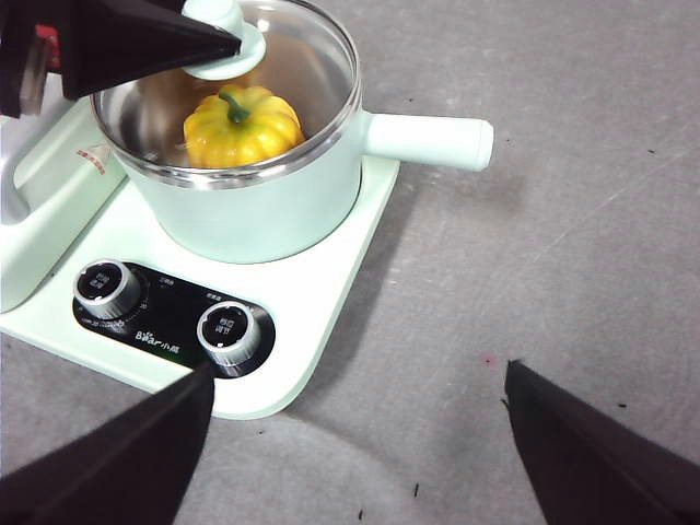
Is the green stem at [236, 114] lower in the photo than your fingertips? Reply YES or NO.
NO
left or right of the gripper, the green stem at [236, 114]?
left
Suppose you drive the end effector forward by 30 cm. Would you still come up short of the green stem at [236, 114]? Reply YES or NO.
NO
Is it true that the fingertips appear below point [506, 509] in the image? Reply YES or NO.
NO
